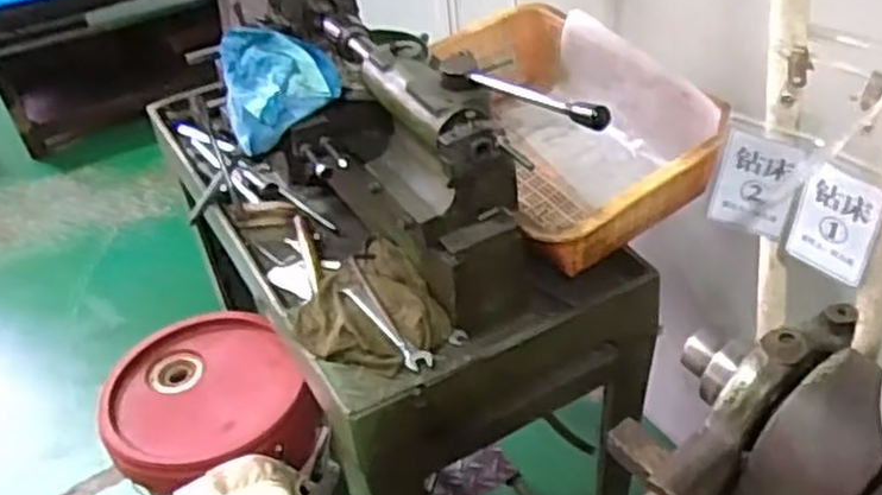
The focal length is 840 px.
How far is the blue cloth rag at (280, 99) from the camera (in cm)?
85.8
